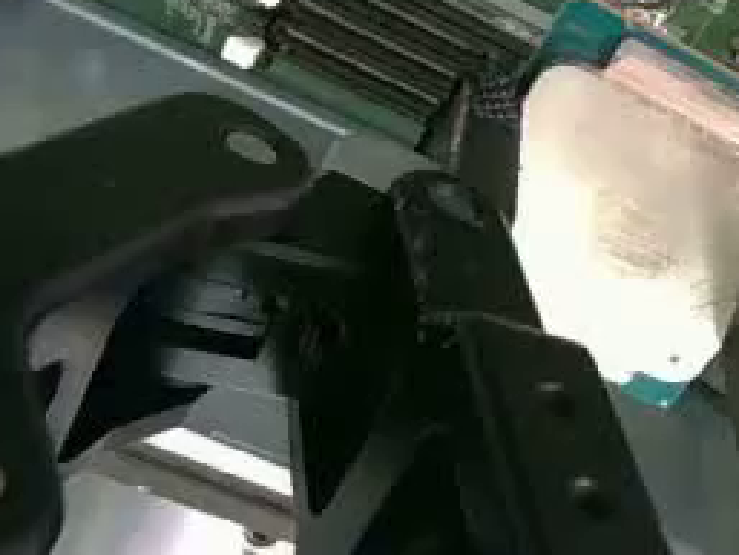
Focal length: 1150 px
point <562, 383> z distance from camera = 8.6 centimetres
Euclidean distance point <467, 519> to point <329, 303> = 3.4 centimetres
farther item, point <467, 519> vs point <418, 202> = point <418, 202>
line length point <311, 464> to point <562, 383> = 3.2 centimetres
